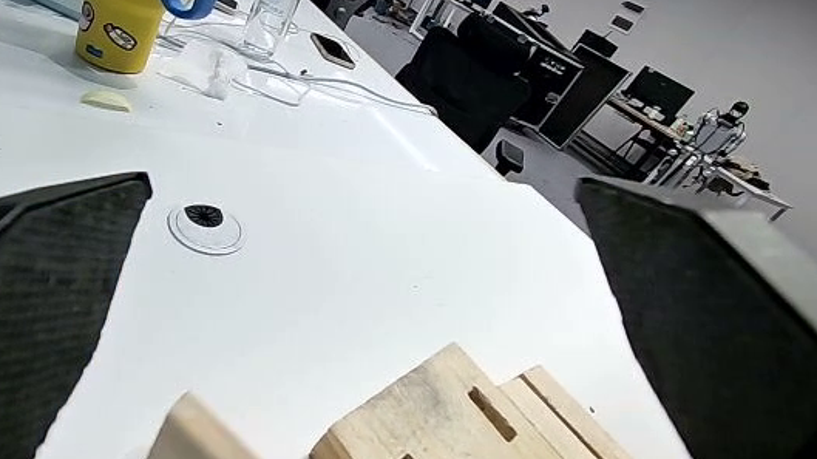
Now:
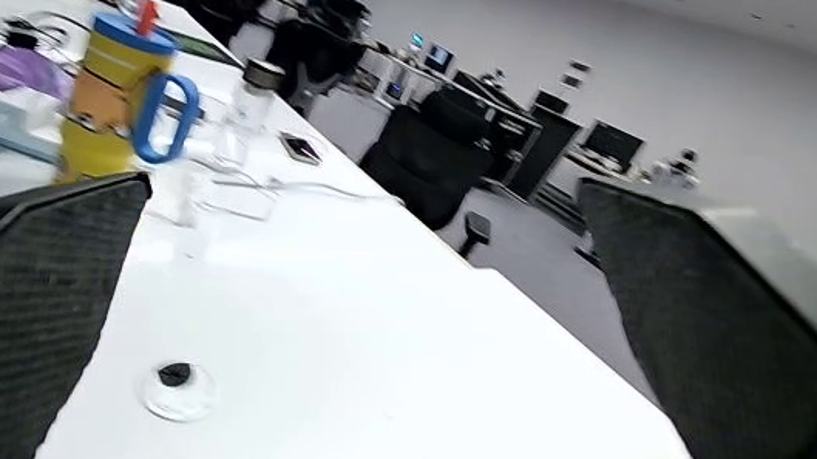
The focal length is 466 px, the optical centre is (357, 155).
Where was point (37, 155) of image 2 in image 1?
[62, 11]
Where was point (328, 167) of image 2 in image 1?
[361, 71]
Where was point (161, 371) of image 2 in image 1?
[190, 210]
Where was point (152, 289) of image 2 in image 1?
[180, 144]
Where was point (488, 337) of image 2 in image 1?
[520, 237]
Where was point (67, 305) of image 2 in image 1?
on the gripper
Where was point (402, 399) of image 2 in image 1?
[430, 274]
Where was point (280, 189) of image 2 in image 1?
[311, 81]
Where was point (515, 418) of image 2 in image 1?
[544, 307]
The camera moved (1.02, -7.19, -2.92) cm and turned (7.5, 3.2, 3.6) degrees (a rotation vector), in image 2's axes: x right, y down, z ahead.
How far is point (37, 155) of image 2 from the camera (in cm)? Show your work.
Same point in image 1: (62, 11)
Lens distortion: small
Without the rotation = (62, 11) rotated by (-7.5, -3.2, -3.6) degrees = (27, 91)
Disparity in y = 91 - 155 = -64 px
Pixels from centre = 91 - 155 = -64 px
Depth = (focal length · move down - pixels from centre · move ahead) / disparity = (466 · (-7.19) - (-64) · (-2.92)) / (-64) = (-3350.54 - 186.88) / (-64) = -3537.42 / (-64) = 55.3 cm
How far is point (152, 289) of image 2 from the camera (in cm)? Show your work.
Same point in image 1: (180, 144)
Lens distortion: small
Without the rotation = (180, 144) rotated by (-7.5, -3.2, -3.6) degrees = (150, 218)
Disparity in y = 218 - 289 = -71 px
Pixels from centre = 218 - 155 = 63 px
Depth = (focal length · move down - pixels from centre · move ahead) / disparity = (466 · (-7.19) - 63 · (-2.92)) / (-71) = (-3350.54 - (-183.96)) / (-71) = -3166.58 / (-71) = 44.6 cm
